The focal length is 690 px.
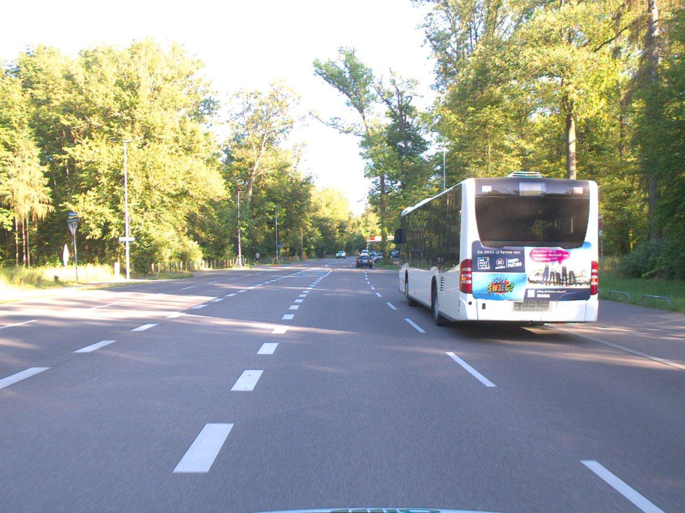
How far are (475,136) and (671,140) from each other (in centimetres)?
2569

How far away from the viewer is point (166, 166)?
1863 inches

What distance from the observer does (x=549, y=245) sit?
11577mm

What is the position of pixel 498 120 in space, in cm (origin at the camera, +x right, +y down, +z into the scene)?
(1146, -949, 5048)

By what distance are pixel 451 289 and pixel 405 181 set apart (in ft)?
210

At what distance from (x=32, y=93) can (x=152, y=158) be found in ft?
50.7

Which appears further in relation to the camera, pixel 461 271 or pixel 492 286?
pixel 461 271

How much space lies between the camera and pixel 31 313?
1798 centimetres

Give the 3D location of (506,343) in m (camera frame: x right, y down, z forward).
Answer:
(2.89, 1.47, 12.19)

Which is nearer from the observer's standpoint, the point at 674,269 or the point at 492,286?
the point at 492,286

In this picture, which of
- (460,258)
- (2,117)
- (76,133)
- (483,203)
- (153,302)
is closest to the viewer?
(483,203)

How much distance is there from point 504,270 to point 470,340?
169 centimetres

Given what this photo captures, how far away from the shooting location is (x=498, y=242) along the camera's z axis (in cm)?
1154

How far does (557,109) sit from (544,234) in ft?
156

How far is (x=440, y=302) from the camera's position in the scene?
15.2 m

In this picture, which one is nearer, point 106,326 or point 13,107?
point 106,326

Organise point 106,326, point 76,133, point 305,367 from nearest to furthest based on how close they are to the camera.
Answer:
point 305,367, point 106,326, point 76,133

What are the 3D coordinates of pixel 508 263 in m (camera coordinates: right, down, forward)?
(2.80, 0.11, 11.61)

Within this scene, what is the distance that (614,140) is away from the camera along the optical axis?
57.5m

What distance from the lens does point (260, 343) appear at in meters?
11.9

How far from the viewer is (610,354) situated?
10.9m

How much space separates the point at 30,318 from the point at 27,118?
131 ft

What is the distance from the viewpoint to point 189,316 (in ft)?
55.4
